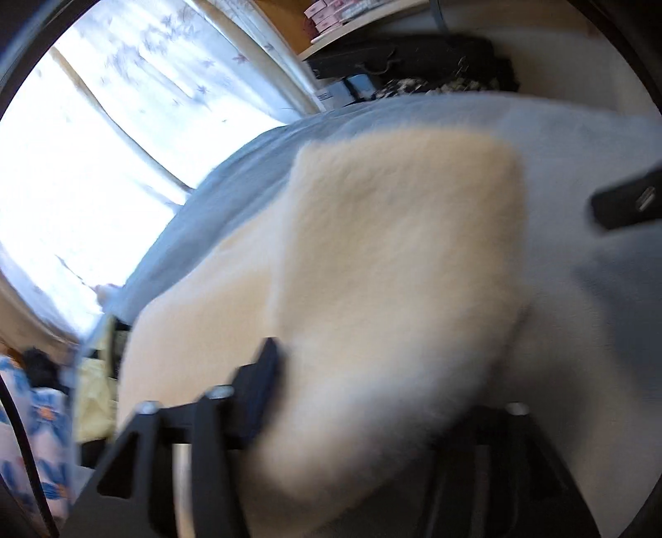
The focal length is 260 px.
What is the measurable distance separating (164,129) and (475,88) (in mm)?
1206

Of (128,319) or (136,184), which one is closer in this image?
(128,319)

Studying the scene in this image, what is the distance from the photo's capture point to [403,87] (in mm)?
652

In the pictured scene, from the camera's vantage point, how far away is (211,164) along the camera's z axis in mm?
1025

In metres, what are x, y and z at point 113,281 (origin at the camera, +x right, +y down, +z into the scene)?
(-1.129, 0.001, 0.982)

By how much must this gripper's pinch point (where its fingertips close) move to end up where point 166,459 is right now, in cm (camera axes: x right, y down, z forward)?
(-5.0, 2.0, -7.9)

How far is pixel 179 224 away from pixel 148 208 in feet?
1.563

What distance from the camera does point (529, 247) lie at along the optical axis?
0.408ft

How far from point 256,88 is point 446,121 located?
1019 millimetres

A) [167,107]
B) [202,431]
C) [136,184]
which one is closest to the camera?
[202,431]

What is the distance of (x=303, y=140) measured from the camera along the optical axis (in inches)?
21.27

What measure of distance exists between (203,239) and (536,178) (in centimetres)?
54.2

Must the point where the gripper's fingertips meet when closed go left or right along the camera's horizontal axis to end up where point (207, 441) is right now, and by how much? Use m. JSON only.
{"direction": "left", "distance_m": 0.033}

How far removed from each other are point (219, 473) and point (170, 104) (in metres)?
1.288

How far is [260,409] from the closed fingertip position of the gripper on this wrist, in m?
0.061

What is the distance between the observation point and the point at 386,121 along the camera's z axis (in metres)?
0.374

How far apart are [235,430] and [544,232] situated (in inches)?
7.73

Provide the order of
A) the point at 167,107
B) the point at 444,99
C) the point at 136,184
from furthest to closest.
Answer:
the point at 136,184, the point at 167,107, the point at 444,99

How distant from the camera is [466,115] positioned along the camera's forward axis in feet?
0.866

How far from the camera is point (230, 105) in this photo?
96.2cm

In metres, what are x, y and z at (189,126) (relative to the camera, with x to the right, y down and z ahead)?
(-0.629, -0.697, 0.865)

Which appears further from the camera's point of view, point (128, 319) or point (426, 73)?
point (426, 73)

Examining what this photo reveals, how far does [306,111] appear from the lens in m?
1.039

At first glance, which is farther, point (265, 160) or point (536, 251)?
point (265, 160)

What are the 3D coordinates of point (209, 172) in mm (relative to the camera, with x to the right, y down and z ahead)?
(-535, -487, 983)

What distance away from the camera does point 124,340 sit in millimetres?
391

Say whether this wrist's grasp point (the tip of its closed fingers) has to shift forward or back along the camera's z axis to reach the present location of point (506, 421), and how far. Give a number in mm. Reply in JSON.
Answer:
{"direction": "back", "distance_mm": 77}
